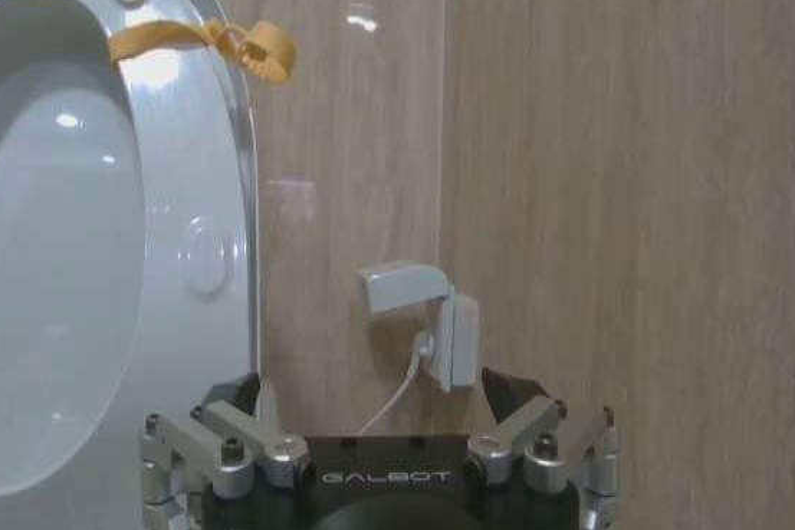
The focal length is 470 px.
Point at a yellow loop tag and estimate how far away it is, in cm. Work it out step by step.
Location: (262, 49)
Endpoints: (116, 34), (294, 55)
Size in pixels = √((294 − 116)² + (55 − 34)²) = 179 px
Physical size ≈ 14.9 cm
Distance from the camera = focal length × physical size / size in pixels = 470 × 14.9 / 179 = 39.1 cm
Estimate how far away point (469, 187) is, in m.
0.70
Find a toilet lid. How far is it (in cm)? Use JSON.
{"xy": [74, 298], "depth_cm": 39.2}
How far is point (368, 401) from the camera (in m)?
0.67
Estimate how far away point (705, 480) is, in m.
0.32
